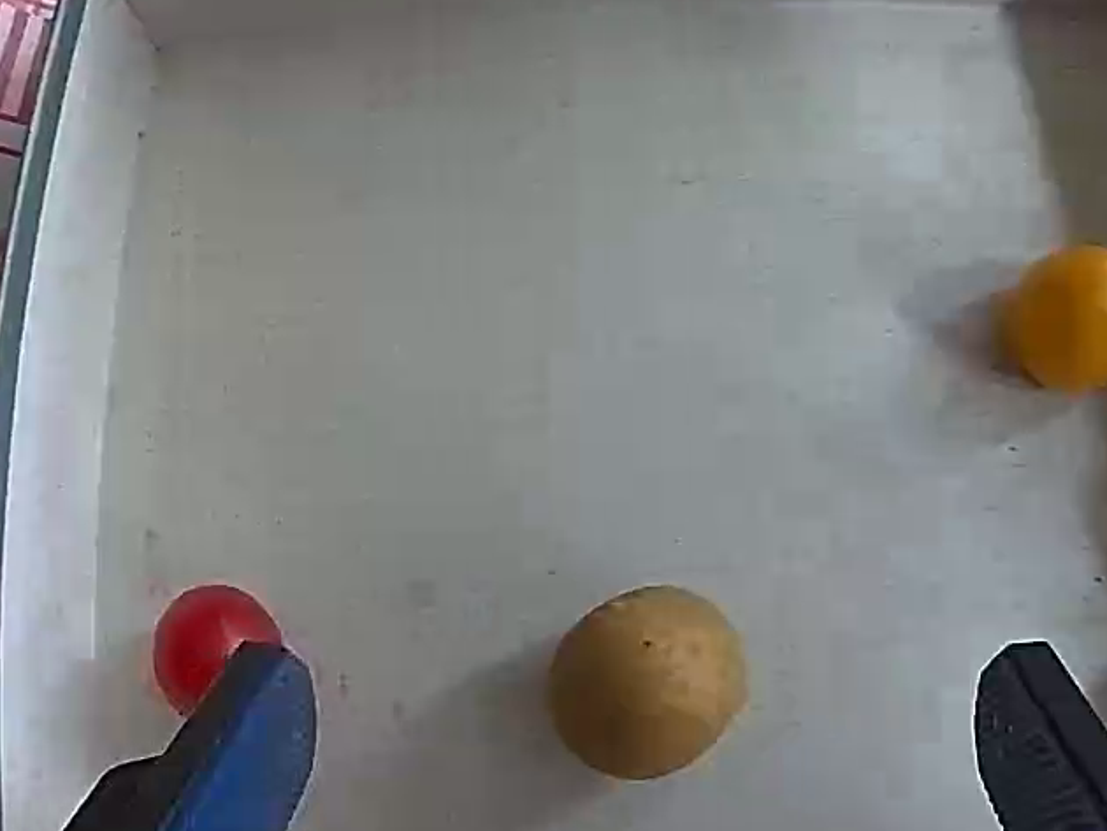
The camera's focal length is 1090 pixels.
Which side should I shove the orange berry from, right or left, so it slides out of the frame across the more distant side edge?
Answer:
right
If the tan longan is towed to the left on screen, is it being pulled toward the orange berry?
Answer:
no
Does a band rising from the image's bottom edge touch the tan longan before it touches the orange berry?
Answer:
yes
